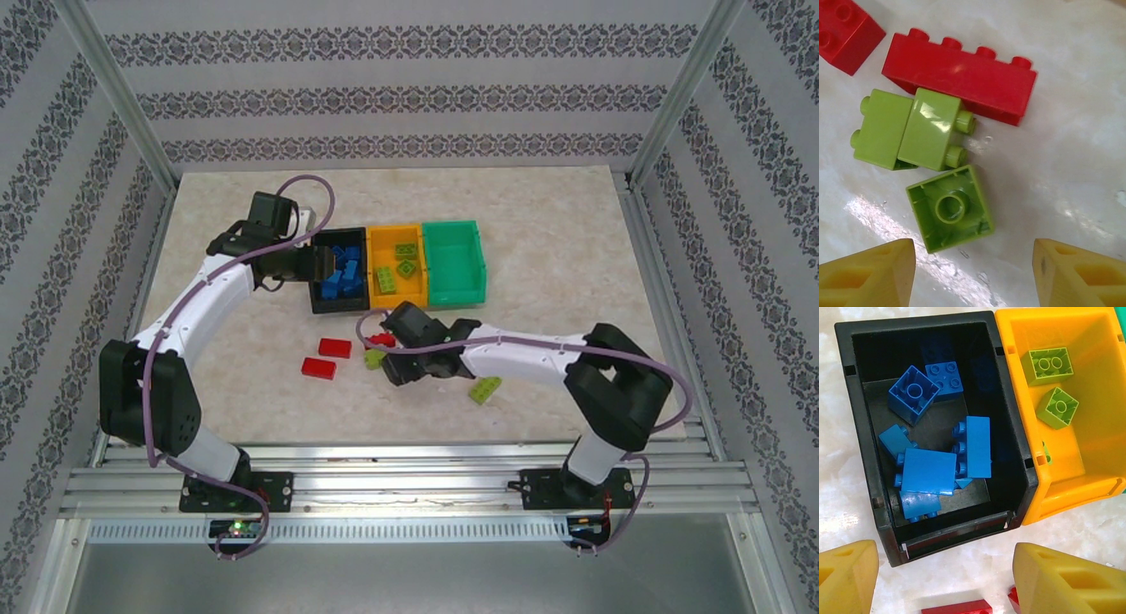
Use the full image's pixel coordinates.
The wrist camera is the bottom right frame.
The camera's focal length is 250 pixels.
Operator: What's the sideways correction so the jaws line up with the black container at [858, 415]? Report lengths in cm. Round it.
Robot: 6 cm left
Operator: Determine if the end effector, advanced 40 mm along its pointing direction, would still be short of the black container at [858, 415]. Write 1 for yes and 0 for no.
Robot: 1
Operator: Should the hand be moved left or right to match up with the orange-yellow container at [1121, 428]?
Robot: right
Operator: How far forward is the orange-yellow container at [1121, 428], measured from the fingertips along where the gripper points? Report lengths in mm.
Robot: 157 mm
